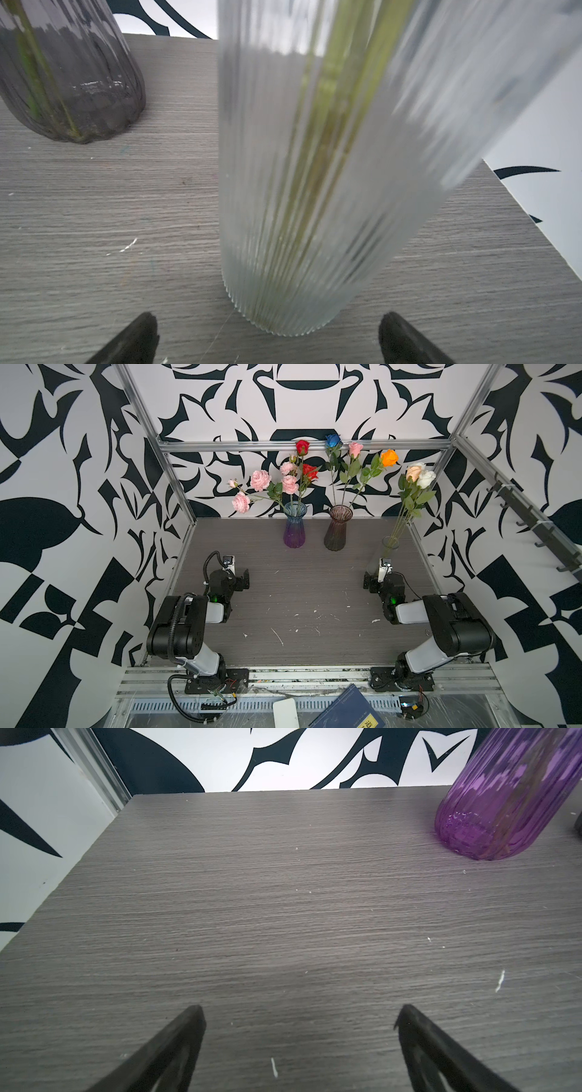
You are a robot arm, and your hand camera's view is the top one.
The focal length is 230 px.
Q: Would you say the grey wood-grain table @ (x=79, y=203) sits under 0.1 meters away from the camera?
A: no
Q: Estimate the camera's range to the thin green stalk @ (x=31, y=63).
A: Its depth is about 144 millimeters.
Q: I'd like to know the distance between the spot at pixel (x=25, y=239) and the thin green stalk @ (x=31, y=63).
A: About 110 millimeters, straight-line.
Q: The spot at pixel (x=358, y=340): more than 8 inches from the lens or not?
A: no
